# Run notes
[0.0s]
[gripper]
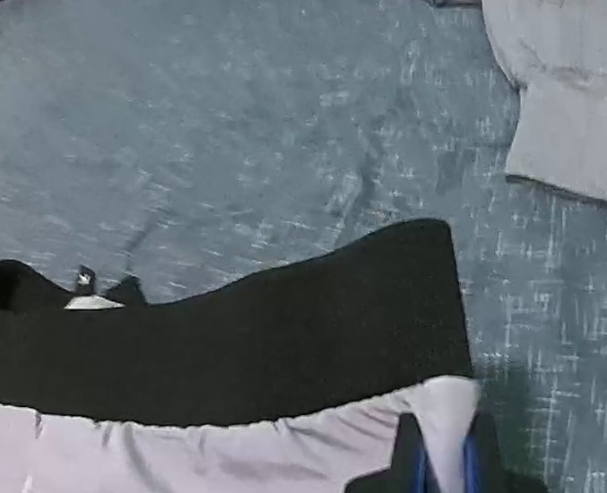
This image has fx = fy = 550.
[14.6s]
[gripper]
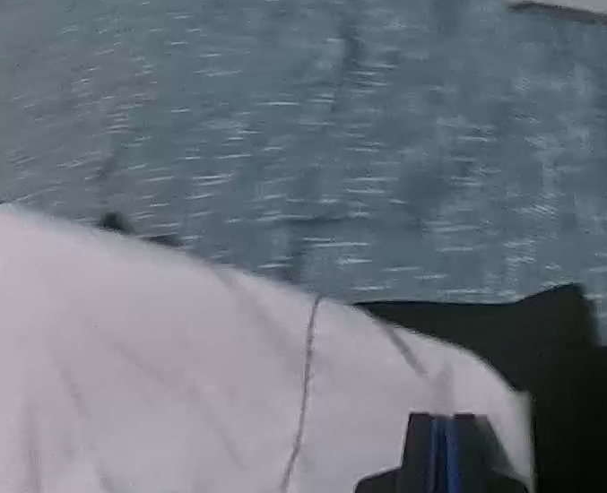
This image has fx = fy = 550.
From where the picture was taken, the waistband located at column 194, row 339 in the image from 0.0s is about 20 cm away.
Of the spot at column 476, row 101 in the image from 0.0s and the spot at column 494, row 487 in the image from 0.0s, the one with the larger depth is the spot at column 476, row 101 in the image from 0.0s.
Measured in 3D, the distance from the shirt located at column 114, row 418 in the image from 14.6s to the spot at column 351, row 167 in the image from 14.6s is 12 cm.
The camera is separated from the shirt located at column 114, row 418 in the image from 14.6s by 13 cm.
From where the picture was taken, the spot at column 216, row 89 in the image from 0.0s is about 39 cm away.
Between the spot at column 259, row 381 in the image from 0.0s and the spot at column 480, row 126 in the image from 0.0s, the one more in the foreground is the spot at column 259, row 381 in the image from 0.0s.
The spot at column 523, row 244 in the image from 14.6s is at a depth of 16 cm.
